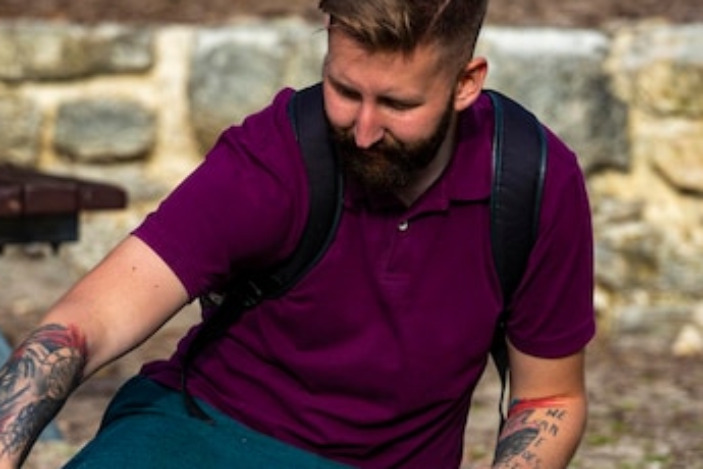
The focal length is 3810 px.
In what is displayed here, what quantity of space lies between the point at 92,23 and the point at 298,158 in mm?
8544

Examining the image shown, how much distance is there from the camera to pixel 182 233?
7.80 m

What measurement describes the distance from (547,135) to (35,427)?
1.55m

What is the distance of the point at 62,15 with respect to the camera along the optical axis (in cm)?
1684

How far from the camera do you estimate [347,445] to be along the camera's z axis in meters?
8.20

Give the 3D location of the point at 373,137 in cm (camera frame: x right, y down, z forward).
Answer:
(5, -20, 773)

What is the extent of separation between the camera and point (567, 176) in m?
8.17

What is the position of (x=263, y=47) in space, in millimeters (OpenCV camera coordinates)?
(-362, -770, 15757)

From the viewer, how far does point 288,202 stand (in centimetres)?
792

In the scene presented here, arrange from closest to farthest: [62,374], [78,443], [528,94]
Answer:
1. [62,374]
2. [78,443]
3. [528,94]

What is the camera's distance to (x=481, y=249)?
26.7ft

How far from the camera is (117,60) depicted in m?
16.0

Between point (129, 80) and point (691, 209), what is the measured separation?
2.45 m

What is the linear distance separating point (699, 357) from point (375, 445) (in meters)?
7.13

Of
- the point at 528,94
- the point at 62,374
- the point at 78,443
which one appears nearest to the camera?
the point at 62,374

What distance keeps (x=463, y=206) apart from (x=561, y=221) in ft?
0.69

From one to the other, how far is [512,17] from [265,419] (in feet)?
28.4

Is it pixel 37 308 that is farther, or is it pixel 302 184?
pixel 37 308

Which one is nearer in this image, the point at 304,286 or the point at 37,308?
the point at 304,286

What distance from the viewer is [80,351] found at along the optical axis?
7555mm

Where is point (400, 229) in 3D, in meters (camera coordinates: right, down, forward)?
(0.10, -0.01, 8.09)

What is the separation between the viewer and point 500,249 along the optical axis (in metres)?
8.08

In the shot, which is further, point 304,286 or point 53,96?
point 53,96
